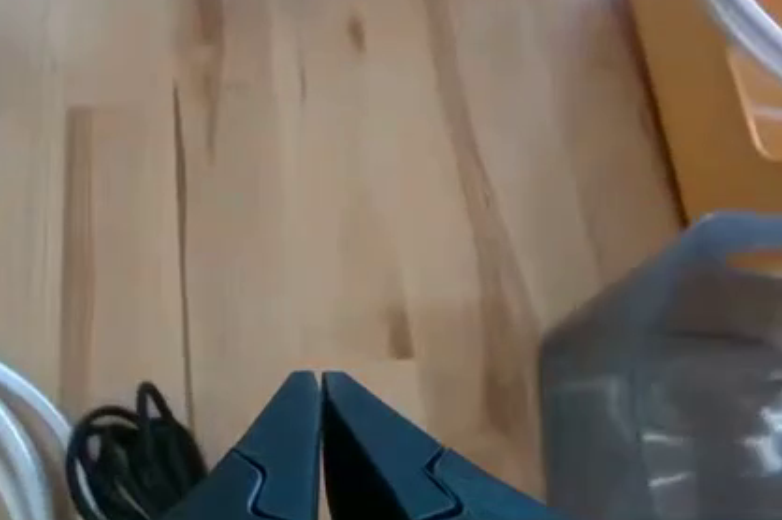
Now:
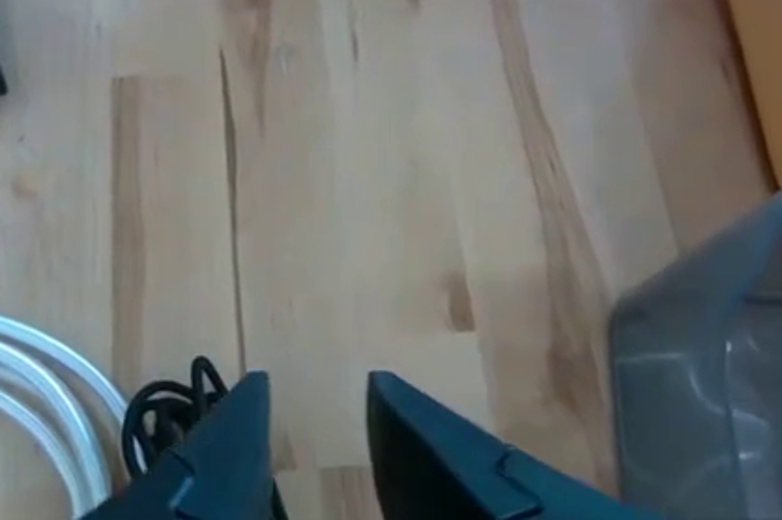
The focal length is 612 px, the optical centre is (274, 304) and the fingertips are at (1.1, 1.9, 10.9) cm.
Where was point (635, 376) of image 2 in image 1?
[562, 404]
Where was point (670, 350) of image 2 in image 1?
[594, 379]
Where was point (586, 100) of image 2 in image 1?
[518, 146]
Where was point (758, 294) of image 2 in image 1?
[670, 326]
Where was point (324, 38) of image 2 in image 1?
[274, 78]
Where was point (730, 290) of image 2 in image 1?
[646, 322]
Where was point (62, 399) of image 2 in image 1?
[6, 423]
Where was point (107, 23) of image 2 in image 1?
[62, 56]
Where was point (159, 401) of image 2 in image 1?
[104, 425]
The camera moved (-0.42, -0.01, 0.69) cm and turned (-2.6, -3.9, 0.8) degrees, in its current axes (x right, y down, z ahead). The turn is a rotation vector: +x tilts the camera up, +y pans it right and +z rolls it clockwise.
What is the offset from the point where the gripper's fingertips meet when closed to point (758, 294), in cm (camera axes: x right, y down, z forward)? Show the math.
In image 1: (670, 326)
Lens distortion: small, but the shift is too small to rely on once the turn is undone
Estimated depth ≈ 23.1 cm
Right of the camera ≈ 18.6 cm
Down from the camera ≈ -0.4 cm
From the fingertips = (right, down, depth) − fingertips = (18.6, -0.4, 23.1) − (1.1, 1.9, 10.9) = (17.5, -2.3, 12.2) cm
If I closed now, would that point be between the fingertips? no
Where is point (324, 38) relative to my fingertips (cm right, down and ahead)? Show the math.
In image 1: (274, 78)
Lens distortion: small
Without the rotation = (274, 78) rotated by (2.6, 3.9, -0.8) degrees = (313, 45)
Parallax in x = 313 − 324 = -11 px
Pixels from centre = 313 − 274 = 39 px
Depth = (focal length × move right − pixels from centre × move ahead) / parallax = (612 × (-0.42) − 39 × 0.69) / (-11) = (-257.04 − 26.91) / (-11) = -283.95 / (-11) = 25.8 cm
Right of the camera = (x − centre x) × depth / focal length = (324 − 274) × 25.8 / 612 = 2.1 cm
Down from the camera = (y − centre y) × depth / focal length = (38 − 304) × 25.8 / 612 = -11.2 cm
From the fingertips = (right, down, depth) − fingertips = (2.1, -11.2, 25.8) − (1.1, 1.9, 10.9) = (1.0, -13.1, 14.9) cm
If I closed now, would that point be between the fingertips? no
